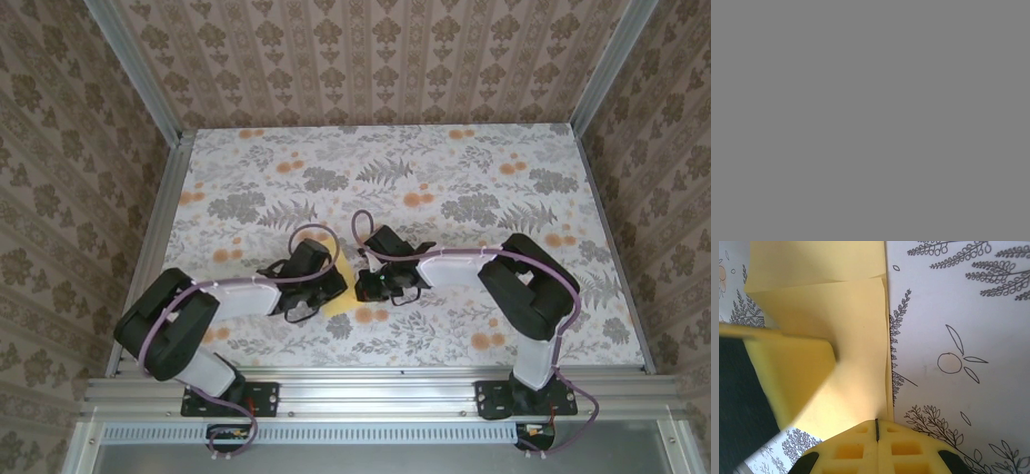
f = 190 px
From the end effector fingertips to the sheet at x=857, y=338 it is 0.046 m.
